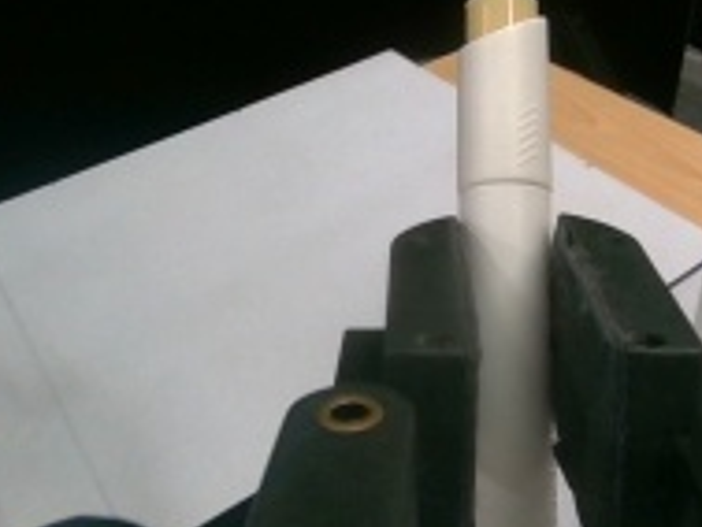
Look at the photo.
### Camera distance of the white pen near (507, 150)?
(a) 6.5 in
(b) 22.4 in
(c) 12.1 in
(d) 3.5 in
(d)

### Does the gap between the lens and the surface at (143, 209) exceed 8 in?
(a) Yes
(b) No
(a)

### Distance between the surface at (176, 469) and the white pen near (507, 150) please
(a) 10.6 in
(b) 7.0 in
(a)

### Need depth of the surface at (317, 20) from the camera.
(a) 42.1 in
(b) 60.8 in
(a)

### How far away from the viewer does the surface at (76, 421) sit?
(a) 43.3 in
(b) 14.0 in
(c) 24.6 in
(b)

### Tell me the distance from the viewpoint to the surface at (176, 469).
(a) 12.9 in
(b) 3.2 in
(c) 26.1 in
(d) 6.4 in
(a)

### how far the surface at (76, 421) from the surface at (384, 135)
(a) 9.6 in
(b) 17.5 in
(a)

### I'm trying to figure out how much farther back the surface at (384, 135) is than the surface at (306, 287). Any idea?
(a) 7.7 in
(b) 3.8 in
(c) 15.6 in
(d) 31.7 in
(b)

